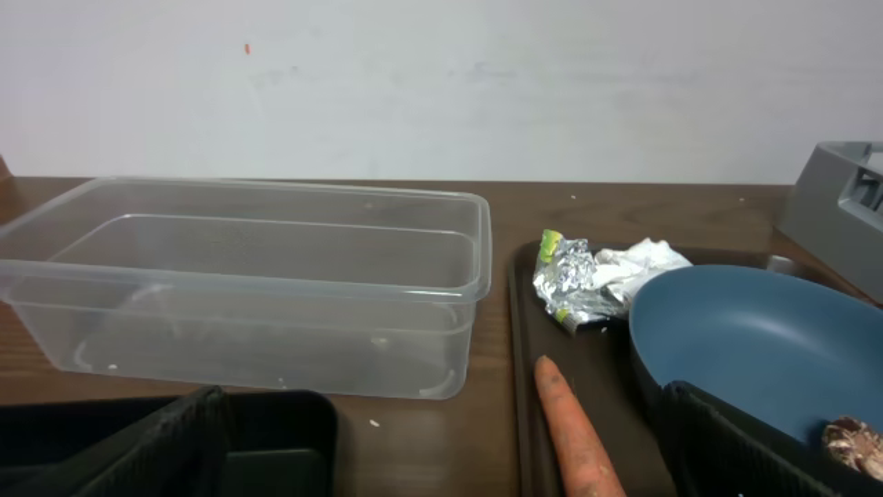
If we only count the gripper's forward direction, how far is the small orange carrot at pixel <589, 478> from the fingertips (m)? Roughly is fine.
0.08 m
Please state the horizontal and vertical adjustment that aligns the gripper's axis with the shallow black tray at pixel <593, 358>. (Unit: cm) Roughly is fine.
11 cm right, 15 cm down
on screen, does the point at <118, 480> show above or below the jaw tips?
below
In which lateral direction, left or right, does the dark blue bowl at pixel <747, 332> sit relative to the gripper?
right
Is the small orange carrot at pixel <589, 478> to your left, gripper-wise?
no
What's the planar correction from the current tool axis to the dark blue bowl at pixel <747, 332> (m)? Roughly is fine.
0.24 m right, 0.14 m down
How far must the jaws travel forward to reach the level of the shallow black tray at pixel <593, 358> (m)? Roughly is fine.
0.20 m
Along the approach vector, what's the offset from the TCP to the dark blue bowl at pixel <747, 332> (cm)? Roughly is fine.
22 cm
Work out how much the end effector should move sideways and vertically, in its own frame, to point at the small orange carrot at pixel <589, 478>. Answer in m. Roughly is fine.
0.08 m right, 0.13 m down
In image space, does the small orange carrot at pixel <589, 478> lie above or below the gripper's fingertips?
below
